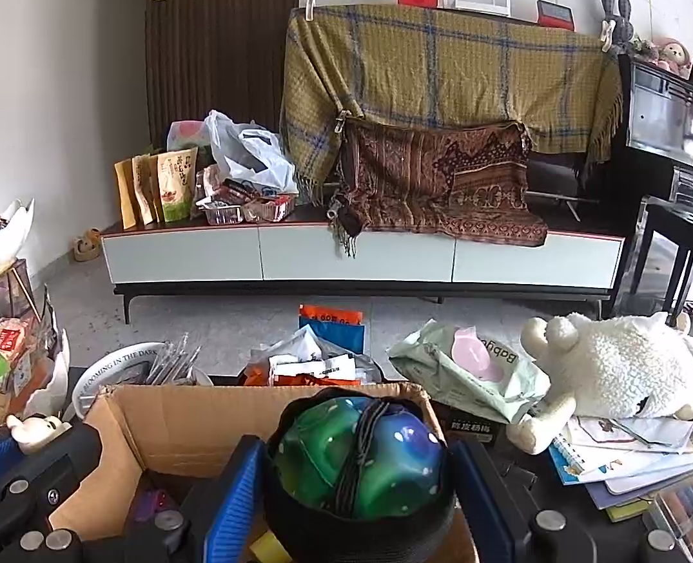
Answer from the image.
[request] The spot at (427, 105) is how far from the camera, in metres? Number only.
[reply] 1.29
[request] Please identify which of the spot at (146, 166) and the spot at (238, 297) is nearest the camera.
[reply] spot at (146, 166)
[request] I'd like the distance from the camera to the spot at (223, 17). Give it in metres. Number only.
[reply] 1.32
[request] the depth at the spot at (197, 13), in metres? Number only.
[reply] 1.30
[request] Determine whether the spot at (581, 249) or the spot at (233, 114) is closer to the camera.
[reply] spot at (581, 249)
[request] How far are the spot at (233, 114) and the spot at (581, 249) from each other, in metres? Number only.
[reply] 1.42
